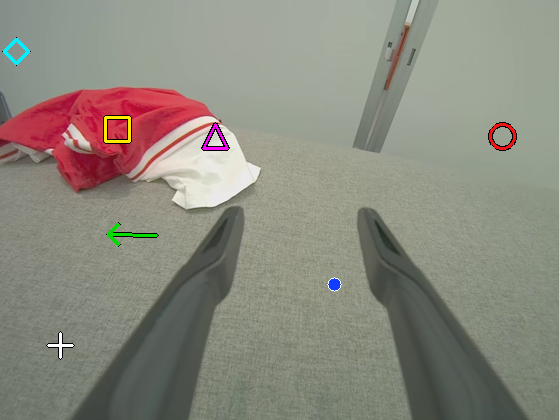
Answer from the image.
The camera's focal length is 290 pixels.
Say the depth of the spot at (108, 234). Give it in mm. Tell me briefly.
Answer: About 233 mm.
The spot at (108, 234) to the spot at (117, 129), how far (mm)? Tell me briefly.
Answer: approx 96 mm
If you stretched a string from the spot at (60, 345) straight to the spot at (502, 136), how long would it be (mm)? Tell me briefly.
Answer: Close to 919 mm.
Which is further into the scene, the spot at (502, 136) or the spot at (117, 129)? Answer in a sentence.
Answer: That's the spot at (502, 136).
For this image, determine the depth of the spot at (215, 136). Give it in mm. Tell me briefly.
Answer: About 303 mm.
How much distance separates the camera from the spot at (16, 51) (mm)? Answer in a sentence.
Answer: Its depth is about 700 mm.
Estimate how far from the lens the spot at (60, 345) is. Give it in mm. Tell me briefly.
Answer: 170 mm, roughly.
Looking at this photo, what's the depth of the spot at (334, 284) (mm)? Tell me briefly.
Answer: Roughly 220 mm from the viewpoint.
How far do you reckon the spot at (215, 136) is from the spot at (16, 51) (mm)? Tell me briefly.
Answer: Estimated: 791 mm.
